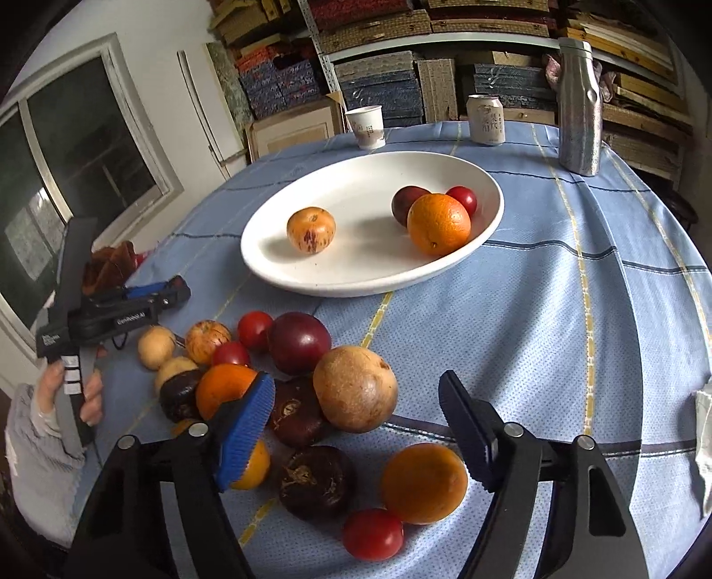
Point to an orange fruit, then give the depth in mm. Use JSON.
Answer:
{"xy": [424, 483], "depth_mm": 88}

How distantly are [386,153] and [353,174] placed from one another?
5.3cm

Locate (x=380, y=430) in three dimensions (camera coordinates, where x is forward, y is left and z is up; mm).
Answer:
(137, -13, -68)

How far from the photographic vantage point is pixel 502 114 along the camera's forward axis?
0.331 metres

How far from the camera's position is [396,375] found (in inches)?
6.23

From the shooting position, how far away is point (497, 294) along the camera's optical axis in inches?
6.95

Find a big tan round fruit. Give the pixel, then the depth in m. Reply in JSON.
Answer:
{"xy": [355, 389], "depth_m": 0.118}

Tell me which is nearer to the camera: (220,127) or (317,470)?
(317,470)

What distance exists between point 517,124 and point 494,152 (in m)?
0.166

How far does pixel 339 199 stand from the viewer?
0.318 metres

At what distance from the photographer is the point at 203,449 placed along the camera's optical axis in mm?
61

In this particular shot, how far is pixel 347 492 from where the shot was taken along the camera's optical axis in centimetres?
10.5

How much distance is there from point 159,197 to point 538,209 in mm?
1591

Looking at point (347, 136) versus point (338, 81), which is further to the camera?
point (338, 81)

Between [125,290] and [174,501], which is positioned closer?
[174,501]

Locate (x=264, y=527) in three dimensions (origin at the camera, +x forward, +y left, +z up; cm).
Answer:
(10.4, 5.0, -11.9)

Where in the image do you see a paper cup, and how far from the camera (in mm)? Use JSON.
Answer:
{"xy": [366, 127], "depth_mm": 437}

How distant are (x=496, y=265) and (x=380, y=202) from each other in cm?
15.1

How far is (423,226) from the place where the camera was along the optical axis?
0.598ft

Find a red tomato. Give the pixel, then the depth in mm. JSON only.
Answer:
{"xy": [373, 533], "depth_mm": 83}

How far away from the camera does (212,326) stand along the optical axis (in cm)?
19.2

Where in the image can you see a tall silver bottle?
[580,105]
